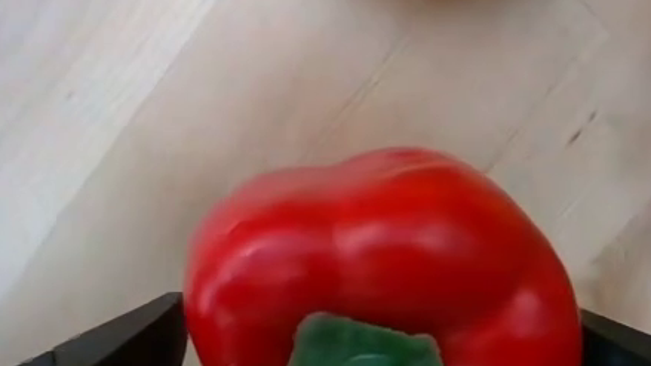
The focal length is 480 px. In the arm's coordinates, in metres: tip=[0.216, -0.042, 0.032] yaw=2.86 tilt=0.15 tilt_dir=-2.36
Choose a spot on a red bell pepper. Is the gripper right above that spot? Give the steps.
Red bell pepper: pixel (383, 301)
Where the gripper would land: (342, 315)
Offset right in the image ≈ 0.004 m
Offset up in the image ≈ 0.012 m
Image right, in the arm's axes = (cos(yaw), sin(yaw)) = (cos(2.86), sin(2.86)) = (-0.961, 0.278)
Image up, in the arm's axes = (-sin(yaw), cos(yaw)) = (-0.278, -0.961)
Move = offset right * image right + offset up * image up = 0.004 * (-0.961, 0.278) + 0.012 * (-0.278, -0.961) = (-0.007, -0.010) m
Target = tip + move = (0.216, -0.042) + (-0.007, -0.010) = (0.209, -0.052) m
Distance to move = sqrt((-0.007)^2 + (-0.010)^2) = 0.012 m
Lined up (within 0.02 m)? 0.012 < 0.02, so yes
